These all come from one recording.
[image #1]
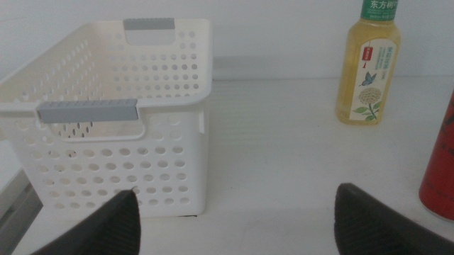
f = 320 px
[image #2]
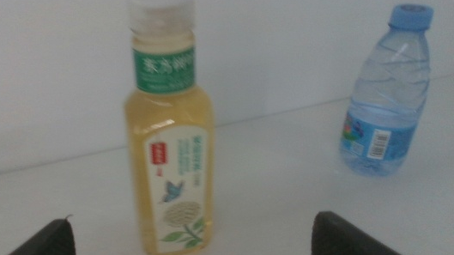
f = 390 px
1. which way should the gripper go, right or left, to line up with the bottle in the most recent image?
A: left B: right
B: right
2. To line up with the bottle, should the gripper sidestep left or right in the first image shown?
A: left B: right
B: right
